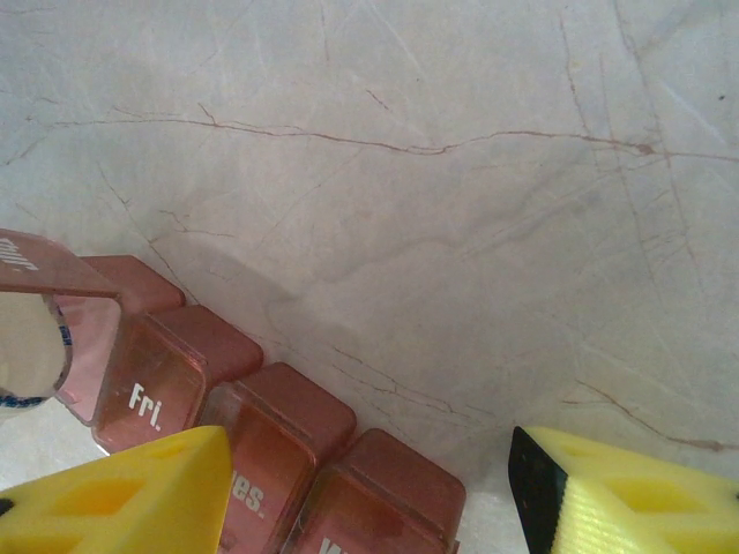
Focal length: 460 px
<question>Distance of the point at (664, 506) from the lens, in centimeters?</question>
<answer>6.9 cm, roughly.</answer>
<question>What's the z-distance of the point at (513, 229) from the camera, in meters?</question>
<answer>Maybe 0.089 m.</answer>
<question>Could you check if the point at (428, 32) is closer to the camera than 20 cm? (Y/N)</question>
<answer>Y.</answer>
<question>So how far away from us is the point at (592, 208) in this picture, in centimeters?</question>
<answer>Approximately 8.3 cm.</answer>
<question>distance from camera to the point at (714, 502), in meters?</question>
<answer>Roughly 0.061 m from the viewpoint.</answer>
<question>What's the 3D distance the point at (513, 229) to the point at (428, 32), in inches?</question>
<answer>That's roughly 1.7 in.</answer>
